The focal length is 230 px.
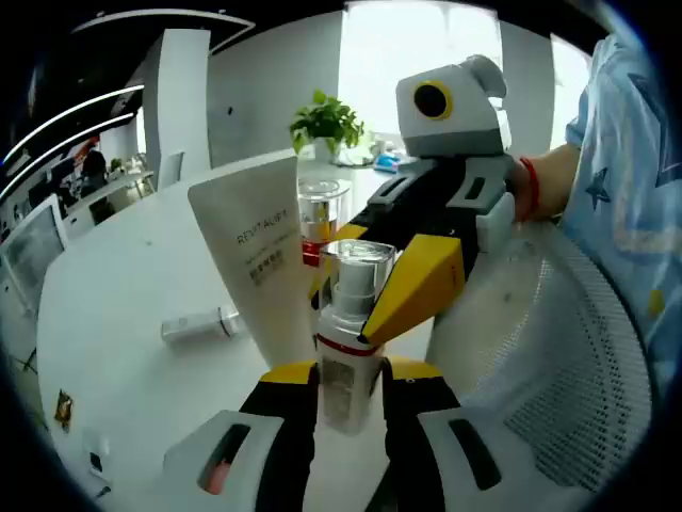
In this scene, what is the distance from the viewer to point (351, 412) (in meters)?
0.102

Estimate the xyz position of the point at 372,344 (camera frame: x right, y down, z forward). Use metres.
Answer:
(0.010, 0.033, 0.079)

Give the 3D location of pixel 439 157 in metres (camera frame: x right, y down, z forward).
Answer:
(0.068, -0.071, 0.142)

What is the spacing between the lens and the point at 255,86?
7.603 feet

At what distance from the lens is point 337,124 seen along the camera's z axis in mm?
966

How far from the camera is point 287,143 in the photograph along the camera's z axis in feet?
8.703

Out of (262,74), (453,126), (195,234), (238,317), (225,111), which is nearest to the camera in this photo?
(453,126)

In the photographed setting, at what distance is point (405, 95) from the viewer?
123mm

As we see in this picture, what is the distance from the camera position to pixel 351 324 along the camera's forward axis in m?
0.086

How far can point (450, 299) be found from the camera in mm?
87

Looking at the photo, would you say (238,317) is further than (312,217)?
Yes

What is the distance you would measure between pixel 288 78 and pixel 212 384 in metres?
3.154

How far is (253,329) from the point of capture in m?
0.112

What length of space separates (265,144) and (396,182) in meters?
3.219

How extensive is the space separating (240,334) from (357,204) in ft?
1.407

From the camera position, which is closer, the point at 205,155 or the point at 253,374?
the point at 253,374

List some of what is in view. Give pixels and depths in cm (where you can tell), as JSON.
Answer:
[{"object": "spray bottle", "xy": [345, 382], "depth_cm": 9.5}, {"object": "white table", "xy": [117, 299]}, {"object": "clear-capped red bottle", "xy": [318, 212]}, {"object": "plant", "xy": [326, 116], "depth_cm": 92.8}, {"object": "clear cap", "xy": [358, 259]}, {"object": "cream tube", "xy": [264, 267], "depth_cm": 10.1}]

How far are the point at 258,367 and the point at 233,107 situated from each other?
145.73 inches
